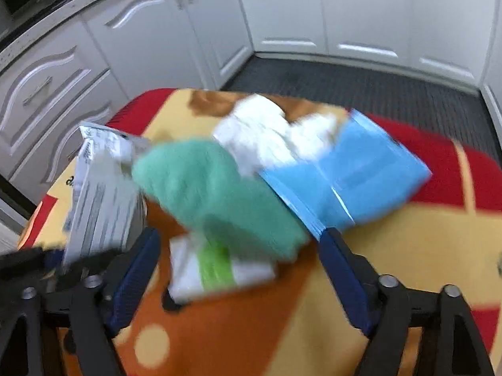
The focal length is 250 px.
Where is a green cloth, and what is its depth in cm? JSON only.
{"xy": [193, 178], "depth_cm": 15.5}
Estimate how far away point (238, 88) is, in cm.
128.1
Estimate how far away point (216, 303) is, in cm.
16.1
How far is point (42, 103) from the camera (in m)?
0.49
